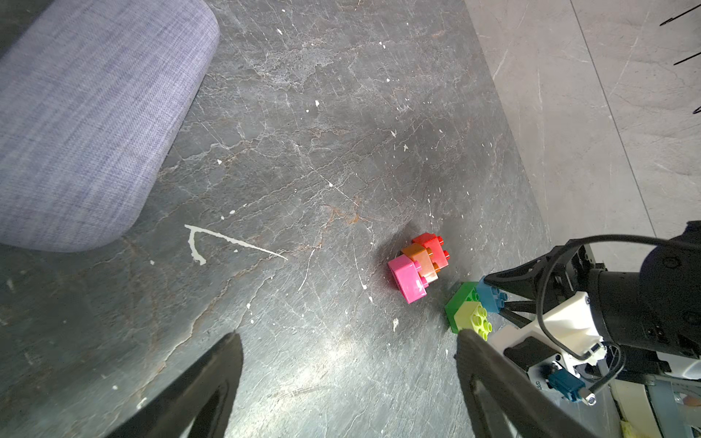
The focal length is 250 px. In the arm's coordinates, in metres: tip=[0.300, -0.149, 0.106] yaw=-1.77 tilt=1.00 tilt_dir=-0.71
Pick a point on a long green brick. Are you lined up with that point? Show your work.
Long green brick: pixel (457, 303)
Spot straight below the gripper: (266, 331)
Offset right in the picture: about 0.225 m
Offset up in the picture: about 0.018 m
Picture right, in the arm's axes = (cos(yaw), sin(yaw)) = (cos(-1.77), sin(-1.77)) = (-0.198, -0.980)
Picture up, in the arm's axes = (-sin(yaw), cos(yaw)) = (0.980, -0.198)
Move = offset right * picture right + offset up * picture up = 0.225 * (-0.198, -0.980) + 0.018 * (0.980, -0.198) = (-0.027, -0.224) m
Goal = tip + move = (0.300, -0.149) + (-0.027, -0.224) = (0.273, -0.373) m
Length of the move = sqrt((-0.027)^2 + (-0.224)^2) = 0.226 m
Lined up (within 0.02 m)? 0.226 >= 0.02, so no
